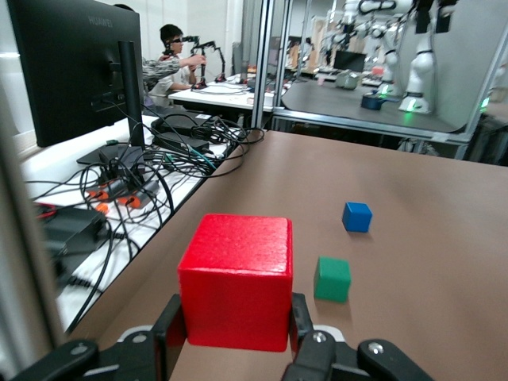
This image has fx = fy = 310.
I need the width of the blue cube at 357,216. Roughly is fine.
=> 0.06 m
how wide would u say the red block at 235,267 is
Roughly is fine.
=> 0.05 m
Out of the red block at 235,267 and the blue cube at 357,216, which is closer in?
=> The red block
